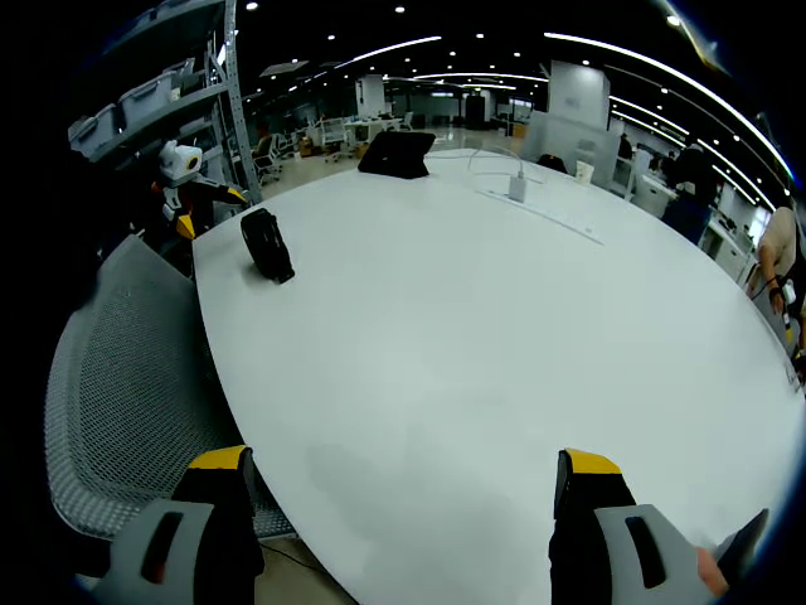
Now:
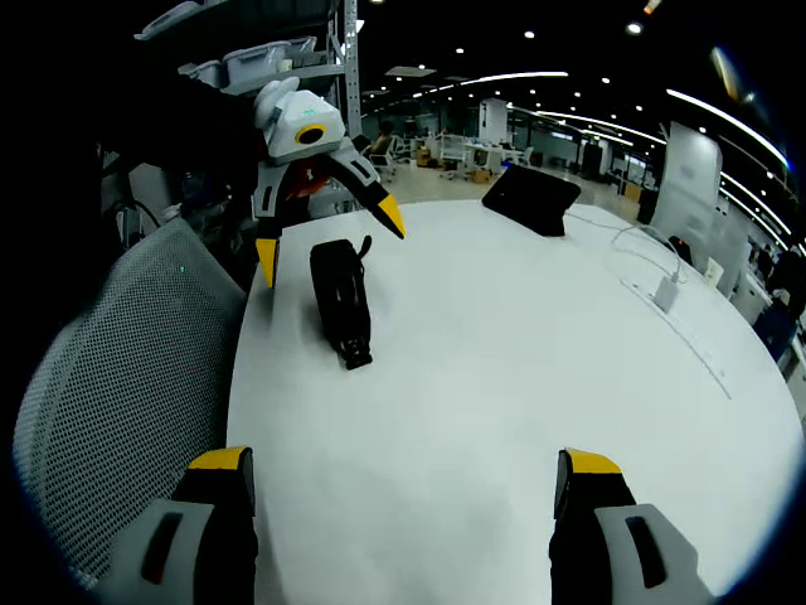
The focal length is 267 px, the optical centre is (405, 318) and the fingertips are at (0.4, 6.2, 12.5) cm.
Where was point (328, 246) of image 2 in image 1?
[252, 214]
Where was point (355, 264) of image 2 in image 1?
[275, 219]
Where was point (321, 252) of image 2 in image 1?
[249, 218]
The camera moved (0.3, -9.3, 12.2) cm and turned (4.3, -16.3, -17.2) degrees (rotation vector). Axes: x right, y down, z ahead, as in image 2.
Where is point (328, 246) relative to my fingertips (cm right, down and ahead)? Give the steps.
In image 1: (252, 214)
Lens distortion: too large to triangulate
Estimated depth ≈ 24.9 cm
Right of the camera ≈ -7.6 cm
Down from the camera ≈ -7.1 cm
Offset = (right, down, depth) - fingertips = (-7.6, -7.1, 24.9) - (0.4, 6.2, 12.5) = (-8.0, -13.3, 12.4) cm
If I closed now, would that point be between the fingertips? no
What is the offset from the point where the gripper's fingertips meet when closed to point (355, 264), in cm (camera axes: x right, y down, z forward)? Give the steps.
In image 1: (275, 219)
Lens distortion: too large to triangulate
Estimated depth ≈ 23.7 cm
Right of the camera ≈ -4.5 cm
Down from the camera ≈ -5.0 cm
Offset = (right, down, depth) - fingertips = (-4.5, -5.0, 23.7) - (0.4, 6.2, 12.5) = (-4.9, -11.2, 11.2) cm
If I closed now, would that point be between the fingertips? no
